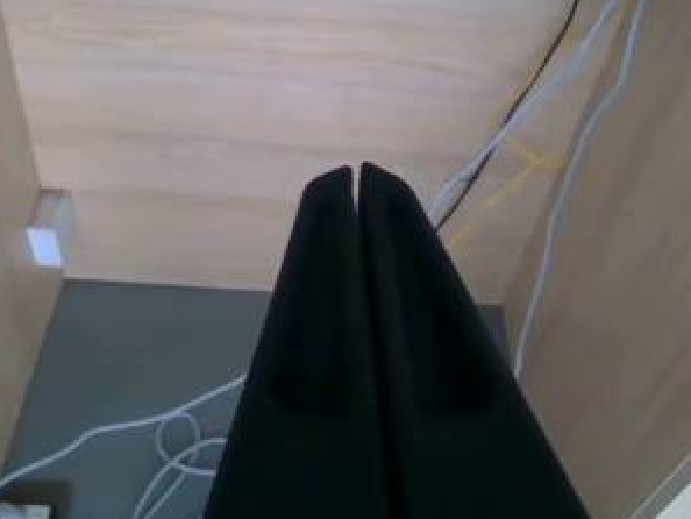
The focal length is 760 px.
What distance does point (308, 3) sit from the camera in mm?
901

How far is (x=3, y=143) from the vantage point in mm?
947

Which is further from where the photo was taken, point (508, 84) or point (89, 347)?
point (89, 347)

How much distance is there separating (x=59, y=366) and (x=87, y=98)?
42.4cm

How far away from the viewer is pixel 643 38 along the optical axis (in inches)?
34.17

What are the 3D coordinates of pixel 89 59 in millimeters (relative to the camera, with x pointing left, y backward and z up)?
(324, -949, 252)

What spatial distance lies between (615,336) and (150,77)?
2.124 feet

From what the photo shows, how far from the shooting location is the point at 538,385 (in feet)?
3.664

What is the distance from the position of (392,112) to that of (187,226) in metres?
0.375

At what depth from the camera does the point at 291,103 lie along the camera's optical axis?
3.322 ft

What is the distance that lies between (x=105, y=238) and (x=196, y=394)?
0.928 feet

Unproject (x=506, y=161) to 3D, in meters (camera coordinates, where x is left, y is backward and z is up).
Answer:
(-0.222, -1.091, 0.137)

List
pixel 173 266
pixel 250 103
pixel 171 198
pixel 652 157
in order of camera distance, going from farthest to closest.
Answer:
1. pixel 173 266
2. pixel 171 198
3. pixel 250 103
4. pixel 652 157

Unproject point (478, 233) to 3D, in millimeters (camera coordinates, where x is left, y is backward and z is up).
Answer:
(-201, -1203, 39)

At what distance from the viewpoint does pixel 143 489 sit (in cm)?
108.4

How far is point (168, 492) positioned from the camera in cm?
108.7

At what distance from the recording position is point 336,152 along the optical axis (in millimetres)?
1086

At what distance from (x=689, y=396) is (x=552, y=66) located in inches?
16.62

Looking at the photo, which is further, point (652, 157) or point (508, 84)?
point (508, 84)

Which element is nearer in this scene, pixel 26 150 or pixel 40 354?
pixel 26 150

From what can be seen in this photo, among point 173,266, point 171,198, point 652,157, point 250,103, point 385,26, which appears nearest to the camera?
point 652,157

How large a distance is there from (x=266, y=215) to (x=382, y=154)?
20.5 centimetres

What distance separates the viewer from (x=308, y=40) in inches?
37.01
